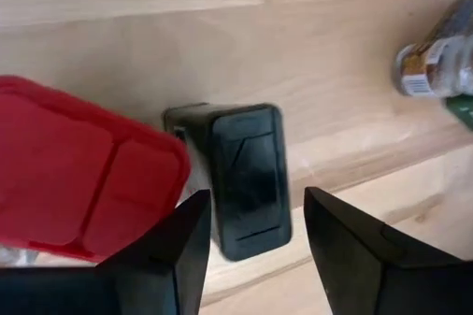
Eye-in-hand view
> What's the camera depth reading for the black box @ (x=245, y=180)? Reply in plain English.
The black box @ (x=245, y=180) sits 10.8 centimeters from the camera.
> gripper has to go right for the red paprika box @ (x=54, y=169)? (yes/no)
No.
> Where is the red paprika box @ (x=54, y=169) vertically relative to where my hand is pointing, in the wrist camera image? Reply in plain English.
The TCP, moving up or down in the tool frame to center on the red paprika box @ (x=54, y=169), needs to go 1.8 centimeters up.
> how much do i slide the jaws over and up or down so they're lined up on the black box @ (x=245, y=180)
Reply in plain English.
Centering the claw on the black box @ (x=245, y=180) means moving it 0.3 centimeters to the left and 0.6 centimeters up.
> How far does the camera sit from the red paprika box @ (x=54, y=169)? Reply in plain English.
The red paprika box @ (x=54, y=169) lies at roughly 8.8 centimeters from the camera.
